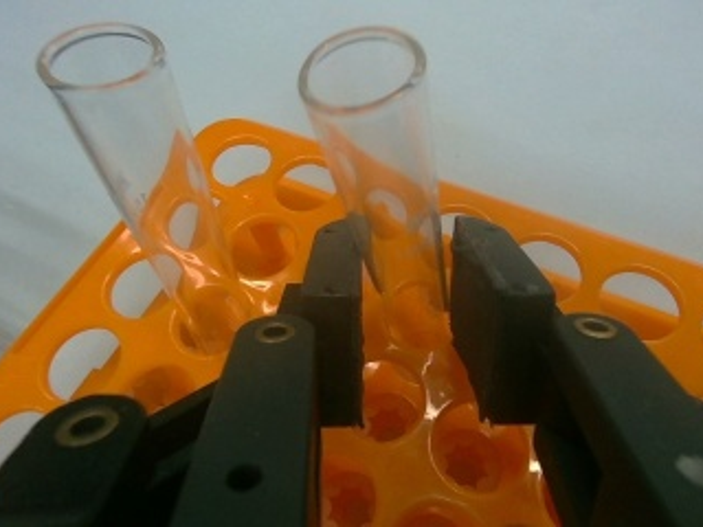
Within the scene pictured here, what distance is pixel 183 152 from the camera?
7.4cm

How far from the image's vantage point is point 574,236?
0.119m

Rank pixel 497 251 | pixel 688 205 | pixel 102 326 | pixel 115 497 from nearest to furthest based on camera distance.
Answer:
pixel 115 497 → pixel 497 251 → pixel 102 326 → pixel 688 205

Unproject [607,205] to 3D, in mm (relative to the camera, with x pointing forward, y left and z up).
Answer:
(177, -98, 22)

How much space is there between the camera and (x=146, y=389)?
112mm

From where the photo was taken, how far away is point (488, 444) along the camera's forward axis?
0.097 metres

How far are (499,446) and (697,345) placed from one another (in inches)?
2.00

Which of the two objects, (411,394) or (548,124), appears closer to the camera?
(411,394)

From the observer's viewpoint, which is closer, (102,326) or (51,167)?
(102,326)

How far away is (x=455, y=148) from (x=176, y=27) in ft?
0.572

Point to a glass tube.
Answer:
(381,165)

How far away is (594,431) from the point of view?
0.055m

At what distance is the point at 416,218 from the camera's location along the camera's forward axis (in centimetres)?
7.2

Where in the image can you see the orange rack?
[677, 319]

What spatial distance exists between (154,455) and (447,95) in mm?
197

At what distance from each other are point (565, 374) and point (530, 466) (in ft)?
0.122

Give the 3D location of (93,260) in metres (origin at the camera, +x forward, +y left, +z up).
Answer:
(0.129, 0.068, 0.001)

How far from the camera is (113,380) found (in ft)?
0.366

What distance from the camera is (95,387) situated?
4.43 inches
